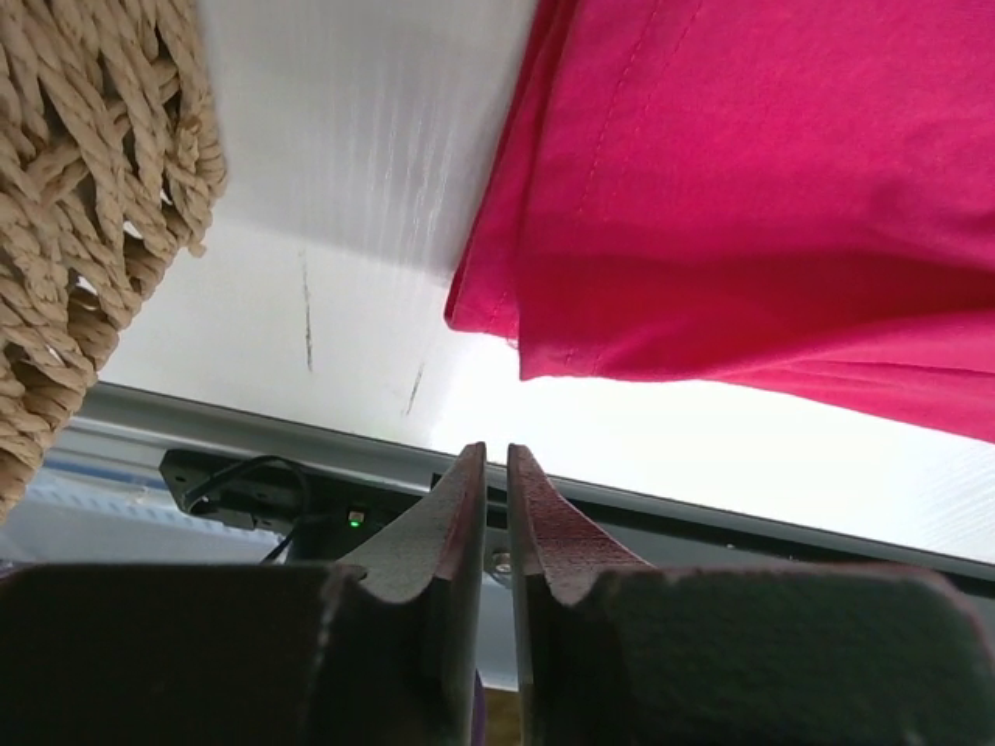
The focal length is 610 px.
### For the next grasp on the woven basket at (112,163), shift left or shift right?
left

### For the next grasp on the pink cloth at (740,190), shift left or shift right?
right

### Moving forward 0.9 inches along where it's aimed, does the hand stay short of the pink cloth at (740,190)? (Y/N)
Y

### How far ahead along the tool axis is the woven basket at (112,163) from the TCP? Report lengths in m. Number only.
0.016

